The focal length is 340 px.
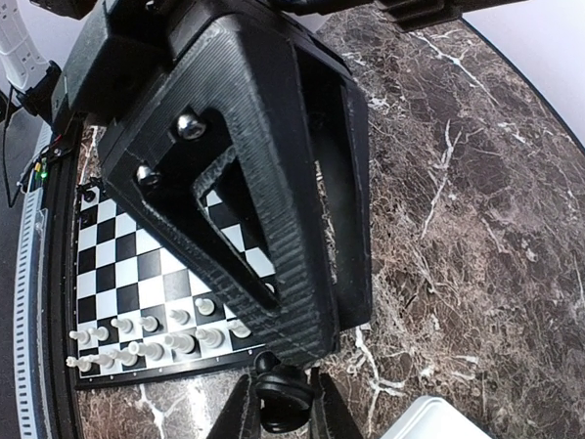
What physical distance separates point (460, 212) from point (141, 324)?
0.35 meters

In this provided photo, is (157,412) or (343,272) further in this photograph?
(157,412)

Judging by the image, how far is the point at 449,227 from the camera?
323 mm

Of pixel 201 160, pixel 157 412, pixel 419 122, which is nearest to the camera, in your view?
pixel 201 160

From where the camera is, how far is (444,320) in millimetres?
284

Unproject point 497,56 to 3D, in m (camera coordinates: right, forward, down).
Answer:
(0.328, 0.423, -0.258)

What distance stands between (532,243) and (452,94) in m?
0.23

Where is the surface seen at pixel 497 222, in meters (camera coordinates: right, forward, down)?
(0.220, 0.315, 0.003)

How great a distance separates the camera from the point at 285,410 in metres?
0.07

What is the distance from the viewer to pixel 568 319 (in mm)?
253

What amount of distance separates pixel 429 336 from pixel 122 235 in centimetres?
35.2

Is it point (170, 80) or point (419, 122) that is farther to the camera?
point (419, 122)

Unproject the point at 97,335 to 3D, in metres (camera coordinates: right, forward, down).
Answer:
(-0.209, 0.304, 0.126)

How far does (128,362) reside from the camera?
0.29 meters

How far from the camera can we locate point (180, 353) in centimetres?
29.4

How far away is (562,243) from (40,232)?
2.288ft

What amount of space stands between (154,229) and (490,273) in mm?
317

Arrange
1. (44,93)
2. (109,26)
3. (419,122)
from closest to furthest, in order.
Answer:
(109,26)
(419,122)
(44,93)

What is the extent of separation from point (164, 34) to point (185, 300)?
0.29 meters

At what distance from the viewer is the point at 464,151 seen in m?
0.36

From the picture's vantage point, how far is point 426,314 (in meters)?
0.29

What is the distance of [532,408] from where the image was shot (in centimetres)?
22.7

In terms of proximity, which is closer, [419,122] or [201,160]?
[201,160]
